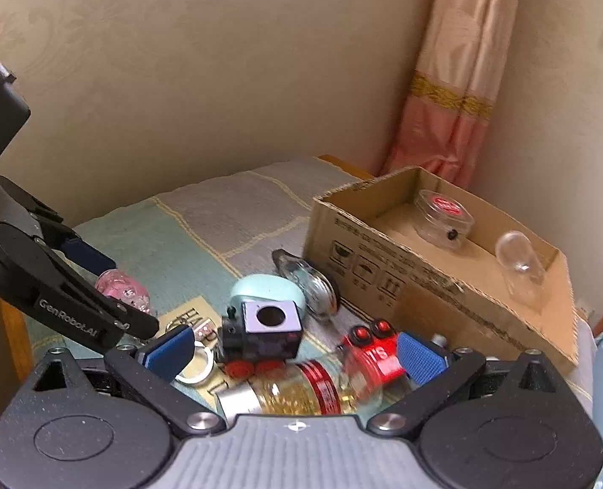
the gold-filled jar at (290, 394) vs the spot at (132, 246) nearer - the gold-filled jar at (290, 394)
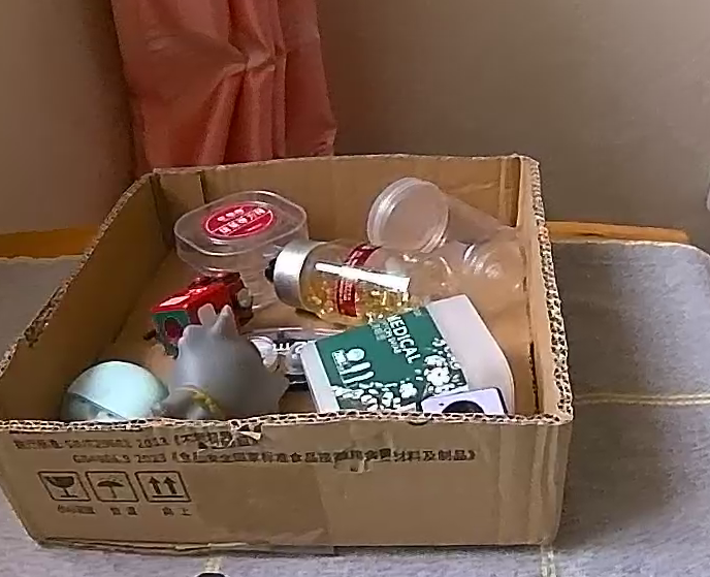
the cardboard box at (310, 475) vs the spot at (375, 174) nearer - the cardboard box at (310, 475)
